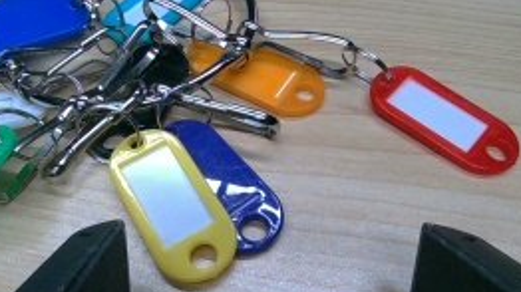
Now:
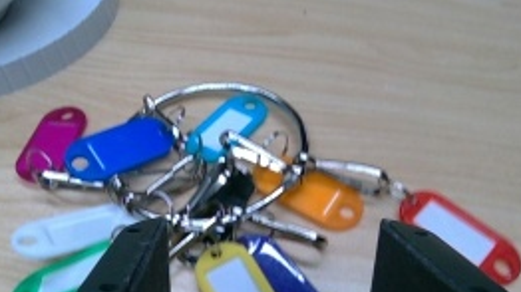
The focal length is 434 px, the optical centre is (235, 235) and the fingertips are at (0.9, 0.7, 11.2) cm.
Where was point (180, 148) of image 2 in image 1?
[93, 20]
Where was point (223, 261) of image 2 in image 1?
[145, 152]
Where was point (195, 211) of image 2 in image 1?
[110, 92]
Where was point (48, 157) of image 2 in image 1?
out of view
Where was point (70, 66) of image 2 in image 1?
out of view
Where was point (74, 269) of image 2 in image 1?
out of view
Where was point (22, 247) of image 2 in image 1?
out of view
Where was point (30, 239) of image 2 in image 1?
out of view
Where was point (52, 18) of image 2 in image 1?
out of view
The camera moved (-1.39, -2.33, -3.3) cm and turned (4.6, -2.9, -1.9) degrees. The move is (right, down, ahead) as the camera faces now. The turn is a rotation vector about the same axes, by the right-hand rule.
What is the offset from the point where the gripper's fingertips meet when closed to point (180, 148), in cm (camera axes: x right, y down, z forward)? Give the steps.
Match in image 1: (93, 20)
Lens distortion: small
With the camera's turn undone = (93, 20) rotated by (-4.6, 2.9, 1.9) degrees = (128, 61)
Parallax in y = 61 - 148 = -87 px
Pixels from centre = 61 - 235 = -174 px
Depth = (focal length * move down - pixels from centre * move ahead) / parallax = (434 * (-2.33) - (-174) * (-3.3)) / (-87) = (-1011.22 - 574.2) / (-87) = -1585.42 / (-87) = 18.2 cm
Right of the camera = (x - centre x) * depth / focal length = (180 - 235) * 18.2 / 434 = -2.3 cm
Down from the camera = (y - centre y) * depth / focal length = (148 - 235) * 18.2 / 434 = -3.6 cm
Offset = (right, down, depth) - fingertips = (-2.3, -3.6, 18.2) - (0.9, 0.7, 11.2) = (-3.2, -4.3, 7.0) cm
Would the fingertips close on that exact spot? no
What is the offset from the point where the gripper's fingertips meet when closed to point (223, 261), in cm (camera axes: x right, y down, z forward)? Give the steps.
Match in image 1: (145, 152)
Lens distortion: small
With the camera's turn undone = (145, 152) rotated by (-4.6, 2.9, 1.9) degrees = (171, 186)
Parallax in y = 186 - 261 = -75 px
Pixels from centre = 186 - 235 = -49 px
Depth = (focal length * move down - pixels from centre * move ahead) / parallax = (434 * (-2.33) - (-49) * (-3.3)) / (-75) = (-1011.22 - 161.7) / (-75) = -1172.92 / (-75) = 15.6 cm
Right of the camera = (x - centre x) * depth / focal length = (223 - 235) * 15.6 / 434 = -0.4 cm
Down from the camera = (y - centre y) * depth / focal length = (261 - 235) * 15.6 / 434 = 0.9 cm
Offset = (right, down, depth) - fingertips = (-0.4, 0.9, 15.6) - (0.9, 0.7, 11.2) = (-1.3, 0.2, 4.4) cm
Would the fingertips close on that exact spot? no
